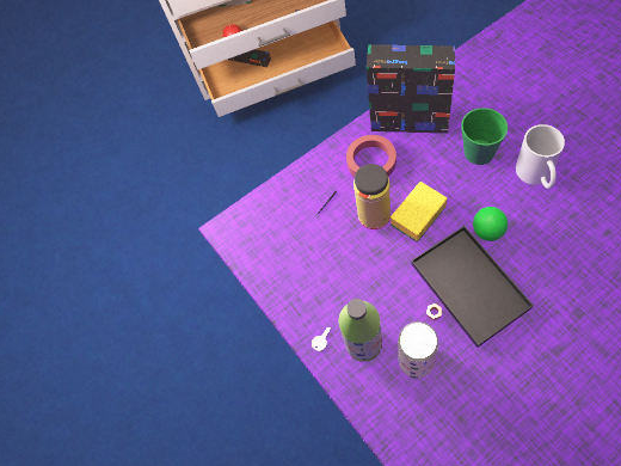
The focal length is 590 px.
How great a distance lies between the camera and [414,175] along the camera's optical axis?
1215mm

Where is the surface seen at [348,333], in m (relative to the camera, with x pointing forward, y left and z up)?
(0.938, -0.061, -0.161)

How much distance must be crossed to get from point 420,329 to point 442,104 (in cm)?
48.0

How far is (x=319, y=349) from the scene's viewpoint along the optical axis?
1.076 metres

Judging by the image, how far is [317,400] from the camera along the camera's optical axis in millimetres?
1753

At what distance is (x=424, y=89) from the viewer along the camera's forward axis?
1132 mm

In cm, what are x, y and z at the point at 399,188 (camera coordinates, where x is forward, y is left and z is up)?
(120.6, -18.5, 9.3)

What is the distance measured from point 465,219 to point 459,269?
112 mm

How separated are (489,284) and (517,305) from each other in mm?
64

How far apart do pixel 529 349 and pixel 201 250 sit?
127.2cm

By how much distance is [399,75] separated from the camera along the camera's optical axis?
110.8 cm

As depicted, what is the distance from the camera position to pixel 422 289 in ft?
3.611

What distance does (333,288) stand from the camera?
1128 millimetres

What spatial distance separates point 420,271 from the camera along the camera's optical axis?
1098mm

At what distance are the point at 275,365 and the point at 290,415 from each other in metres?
0.158

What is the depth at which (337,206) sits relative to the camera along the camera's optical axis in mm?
1207

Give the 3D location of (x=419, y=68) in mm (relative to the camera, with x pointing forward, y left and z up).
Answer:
(1083, -205, 309)
